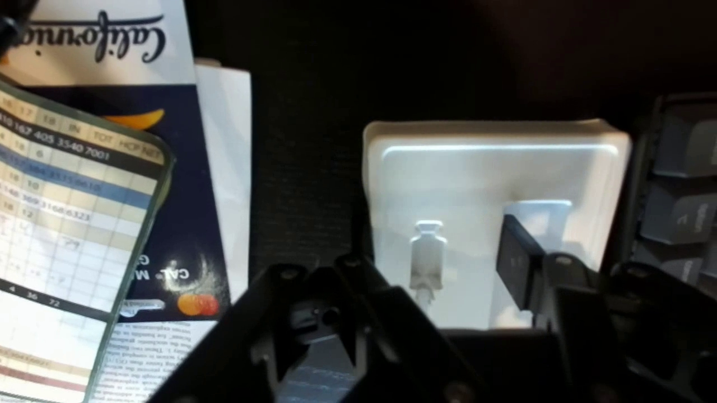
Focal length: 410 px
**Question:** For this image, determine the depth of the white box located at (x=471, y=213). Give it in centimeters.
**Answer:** 15.5 centimeters

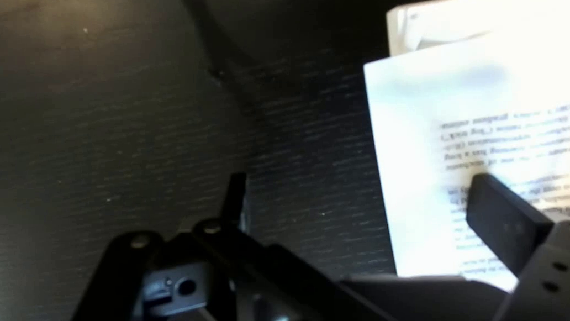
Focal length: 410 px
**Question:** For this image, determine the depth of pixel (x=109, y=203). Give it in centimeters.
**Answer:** 18.6 centimeters

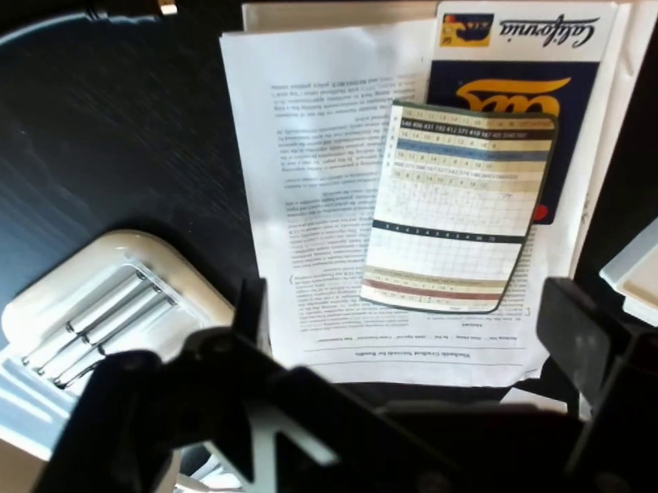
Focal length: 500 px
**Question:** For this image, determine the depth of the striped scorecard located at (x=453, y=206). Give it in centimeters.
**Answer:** 32.2 centimeters

